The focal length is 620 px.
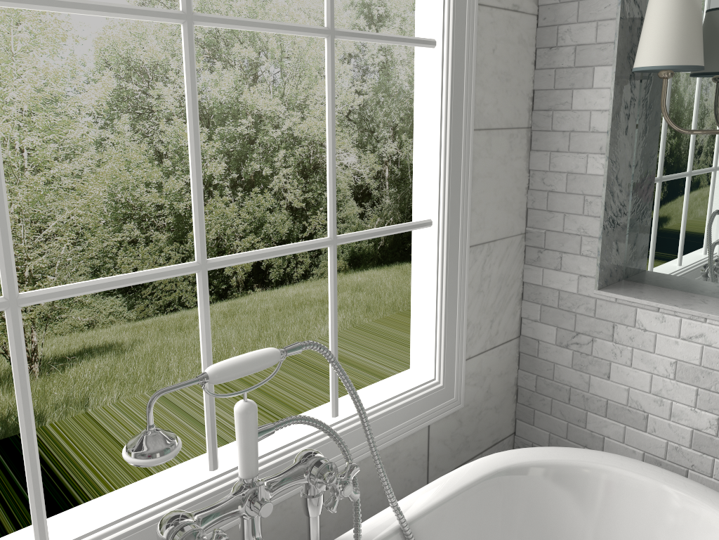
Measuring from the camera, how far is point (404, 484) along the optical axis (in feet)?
6.38

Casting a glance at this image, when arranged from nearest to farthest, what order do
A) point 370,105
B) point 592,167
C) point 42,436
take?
point 592,167
point 42,436
point 370,105

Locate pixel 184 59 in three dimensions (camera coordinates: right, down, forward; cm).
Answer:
(-36, -38, 128)

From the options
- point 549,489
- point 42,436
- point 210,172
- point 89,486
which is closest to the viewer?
point 549,489

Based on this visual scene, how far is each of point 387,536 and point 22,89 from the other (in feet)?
18.2

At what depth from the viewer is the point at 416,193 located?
1.92 metres

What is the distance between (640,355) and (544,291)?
37 centimetres

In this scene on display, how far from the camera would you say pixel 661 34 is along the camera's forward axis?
5.48 feet

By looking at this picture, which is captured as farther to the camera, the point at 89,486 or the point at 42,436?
the point at 42,436

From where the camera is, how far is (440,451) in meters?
2.05

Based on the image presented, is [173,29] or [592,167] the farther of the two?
[173,29]

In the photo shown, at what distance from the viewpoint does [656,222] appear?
2.04 metres

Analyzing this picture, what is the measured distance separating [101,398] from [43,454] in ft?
3.08

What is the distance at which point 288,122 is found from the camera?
7.63m

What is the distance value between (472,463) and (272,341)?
6.40 meters

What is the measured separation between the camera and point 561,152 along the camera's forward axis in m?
2.06

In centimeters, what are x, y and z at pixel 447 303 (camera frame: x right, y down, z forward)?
(28, 19, 195)

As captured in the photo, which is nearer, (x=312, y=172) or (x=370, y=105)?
(x=312, y=172)

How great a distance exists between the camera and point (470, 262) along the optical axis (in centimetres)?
200

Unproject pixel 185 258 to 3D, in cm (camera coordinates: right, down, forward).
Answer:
(-195, 16, 695)

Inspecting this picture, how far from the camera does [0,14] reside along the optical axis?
5.39 meters

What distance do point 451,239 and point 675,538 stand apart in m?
0.99

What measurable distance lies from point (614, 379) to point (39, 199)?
5463 millimetres
